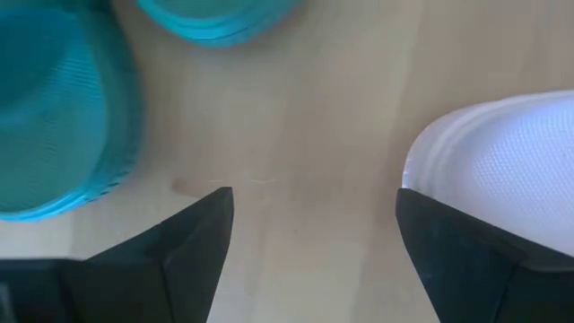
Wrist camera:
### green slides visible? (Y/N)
Y

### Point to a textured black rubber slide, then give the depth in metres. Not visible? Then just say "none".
none

